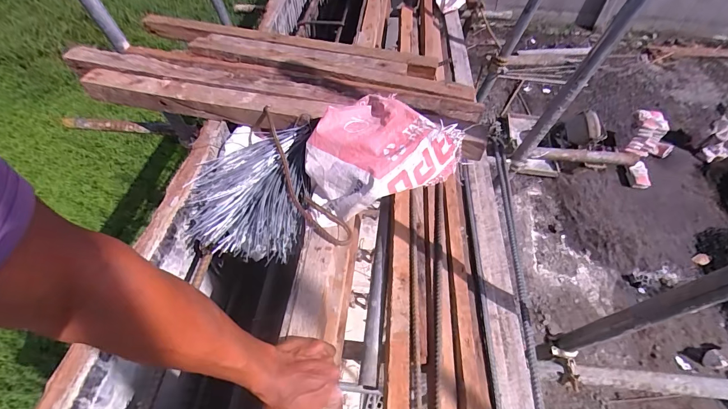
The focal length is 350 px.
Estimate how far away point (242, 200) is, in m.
0.630
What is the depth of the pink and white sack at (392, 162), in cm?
62.2
